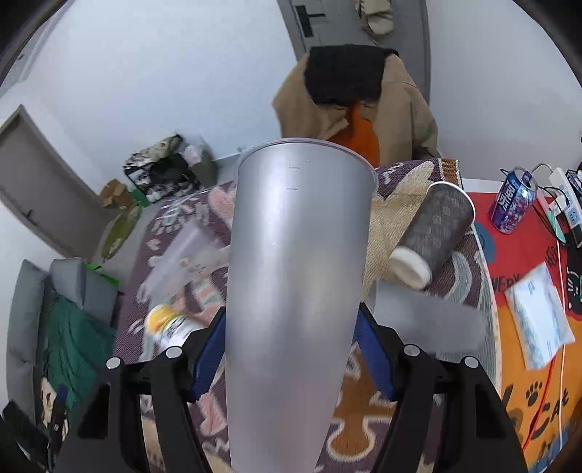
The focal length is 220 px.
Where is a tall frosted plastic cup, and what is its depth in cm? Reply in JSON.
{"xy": [291, 284], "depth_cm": 8.6}
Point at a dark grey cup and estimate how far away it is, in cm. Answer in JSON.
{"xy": [433, 233], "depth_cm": 23.7}
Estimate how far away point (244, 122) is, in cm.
145.4
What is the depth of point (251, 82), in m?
1.166
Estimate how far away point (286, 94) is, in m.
0.699
